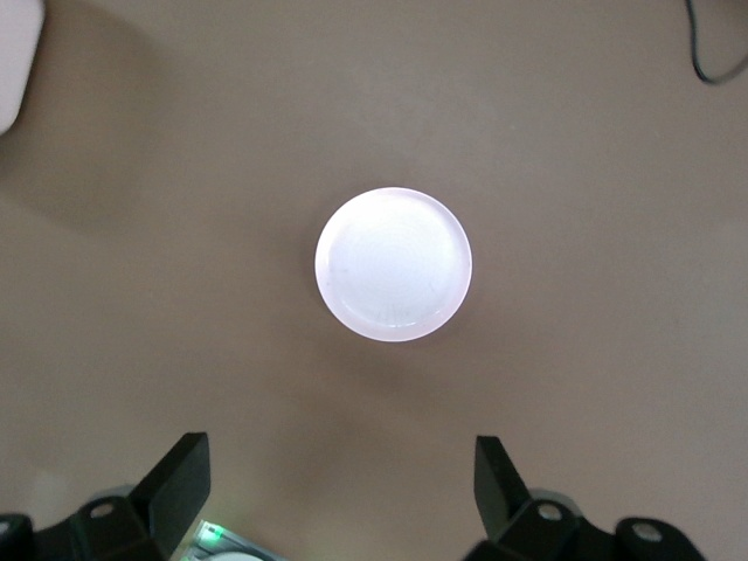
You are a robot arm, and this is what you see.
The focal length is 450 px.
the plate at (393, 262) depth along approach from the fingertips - 15 inches
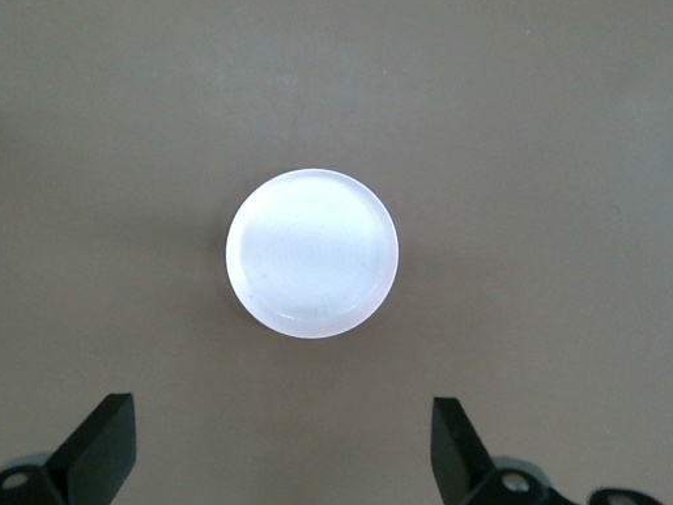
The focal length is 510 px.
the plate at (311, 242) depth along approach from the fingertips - 16 inches
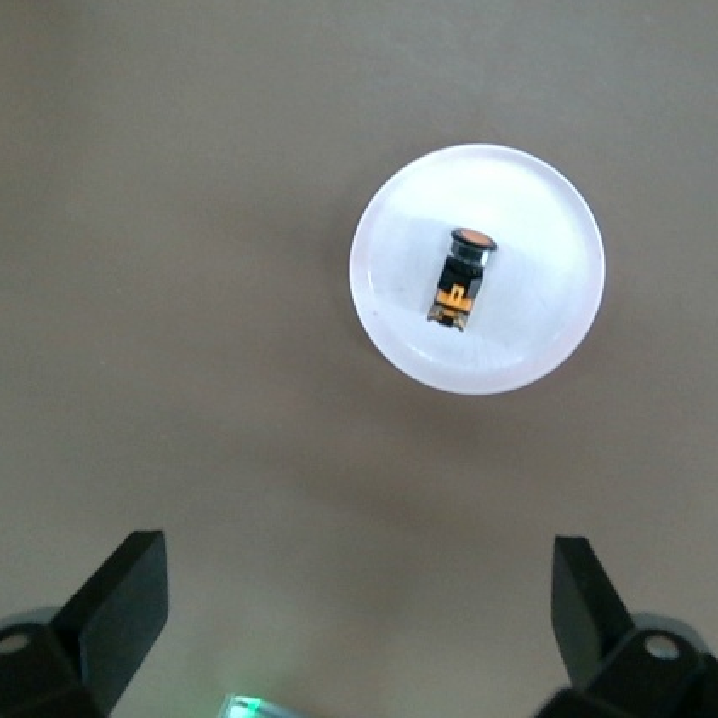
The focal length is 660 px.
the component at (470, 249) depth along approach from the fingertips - 12 inches
